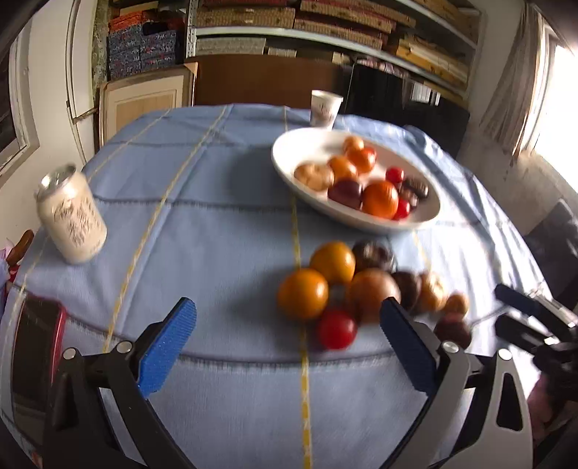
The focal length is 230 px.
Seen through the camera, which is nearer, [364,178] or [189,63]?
[364,178]

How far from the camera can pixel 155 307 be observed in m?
0.153

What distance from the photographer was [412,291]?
16.0 centimetres

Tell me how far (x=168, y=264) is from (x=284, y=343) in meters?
0.122

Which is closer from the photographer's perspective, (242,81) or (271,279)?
(271,279)

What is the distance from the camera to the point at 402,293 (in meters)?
0.161

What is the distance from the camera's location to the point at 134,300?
0.498 feet

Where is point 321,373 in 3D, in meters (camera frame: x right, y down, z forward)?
(0.024, 0.099, 0.137)

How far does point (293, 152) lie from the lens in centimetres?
31.8

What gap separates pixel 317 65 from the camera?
3.229 ft

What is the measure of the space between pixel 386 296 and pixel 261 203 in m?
0.169

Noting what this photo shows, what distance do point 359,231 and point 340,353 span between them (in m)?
0.138

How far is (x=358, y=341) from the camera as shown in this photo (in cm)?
15.8

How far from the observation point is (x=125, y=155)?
29.7cm

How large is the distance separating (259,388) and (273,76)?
1.321 meters

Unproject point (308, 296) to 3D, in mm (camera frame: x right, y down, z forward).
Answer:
(13, 42, 149)

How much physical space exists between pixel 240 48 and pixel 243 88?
0.260m

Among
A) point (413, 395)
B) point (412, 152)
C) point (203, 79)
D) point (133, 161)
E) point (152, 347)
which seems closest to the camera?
point (152, 347)

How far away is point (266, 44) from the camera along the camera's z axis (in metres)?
0.939

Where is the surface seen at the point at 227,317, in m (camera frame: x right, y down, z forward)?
(-0.047, 0.063, 0.159)

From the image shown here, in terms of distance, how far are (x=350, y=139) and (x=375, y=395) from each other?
36.9cm

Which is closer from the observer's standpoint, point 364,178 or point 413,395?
point 413,395

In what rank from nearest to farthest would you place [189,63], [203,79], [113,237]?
[113,237] → [189,63] → [203,79]
